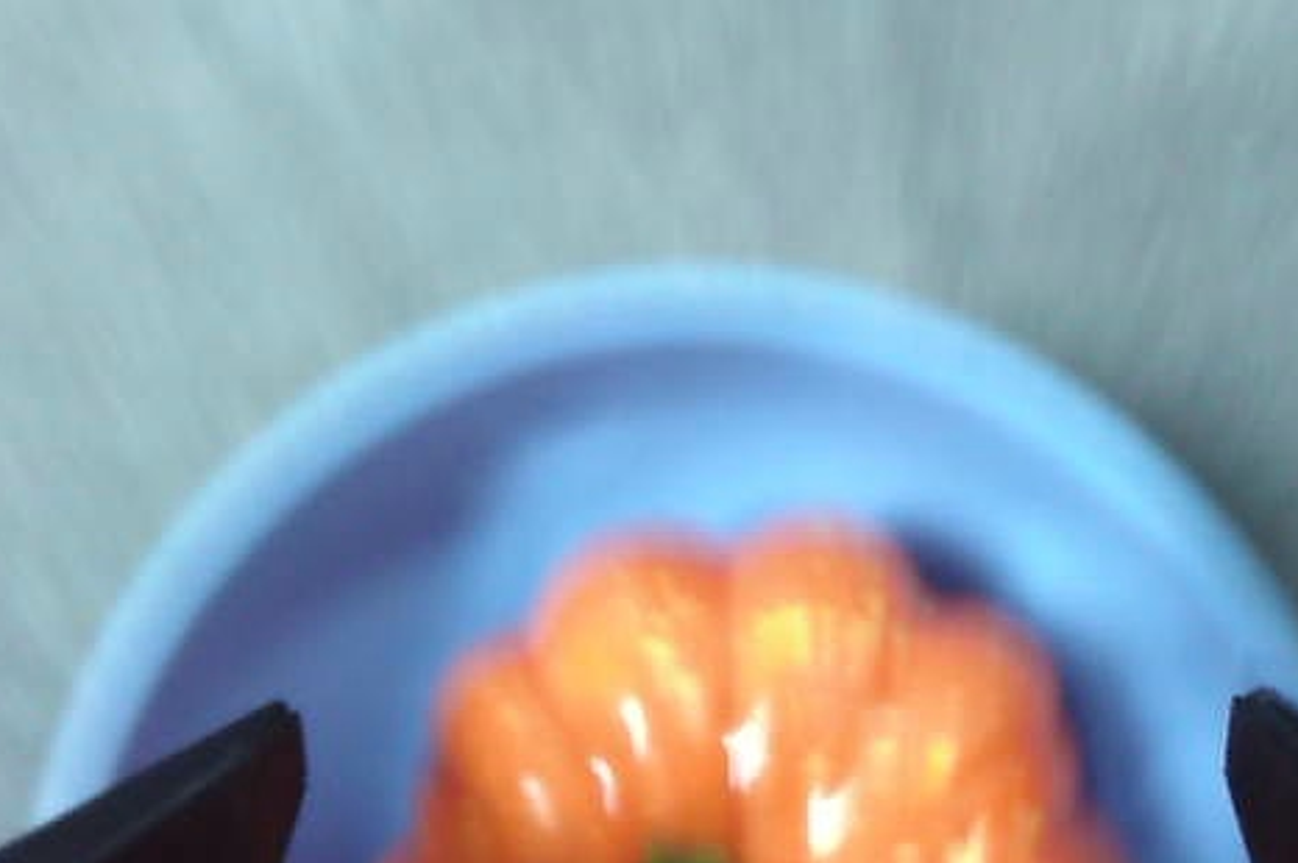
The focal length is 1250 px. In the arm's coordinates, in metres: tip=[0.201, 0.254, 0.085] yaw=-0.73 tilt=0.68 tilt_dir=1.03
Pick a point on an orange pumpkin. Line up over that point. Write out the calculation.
Orange pumpkin: at (756, 847)
Going straight down, the gripper lands at: (773, 740)
Error right in the picture ≈ -0.002 m
Error up in the picture ≈ -0.010 m
Picture right, in the arm's axes = (cos(yaw), sin(yaw)) = (cos(-0.73), sin(-0.73)) = (0.745, -0.667)
Picture up, in the arm's axes = (-sin(yaw), cos(yaw)) = (0.667, 0.745)
Move = error right * picture right + error up * picture up = -0.002 * (0.745, -0.667) + (-0.010) * (0.667, 0.745) = (-0.008, -0.006) m
Target = tip + move = (0.201, 0.254) + (-0.008, -0.006) = (0.193, 0.248) m
Distance to move = sqrt((-0.008)^2 + (-0.006)^2) = 0.010 m
Lined up before moving (within 0.02 m)? 0.010 < 0.02, so yes
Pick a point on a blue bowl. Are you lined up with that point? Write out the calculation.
Blue bowl: at (391, 527)
Going straight down, the gripper lands at: (773, 740)
Error right in the picture ≈ -0.048 m
Error up in the picture ≈ 0.025 m
Picture right, in the arm's axes = (cos(yaw), sin(yaw)) = (cos(-0.73), sin(-0.73)) = (0.745, -0.667)
Picture up, in the arm's axes = (-sin(yaw), cos(yaw)) = (0.667, 0.745)
Move = error right * picture right + error up * picture up = -0.048 * (0.745, -0.667) + 0.025 * (0.667, 0.745) = (-0.019, 0.051) m
Target = tip + move = (0.201, 0.254) + (-0.019, 0.051) = (0.182, 0.305) m
Distance to move = sqrt((-0.019)^2 + 0.051^2) = 0.054 m
Lined up (within 0.02 m)? 0.054 >= 0.02, so no
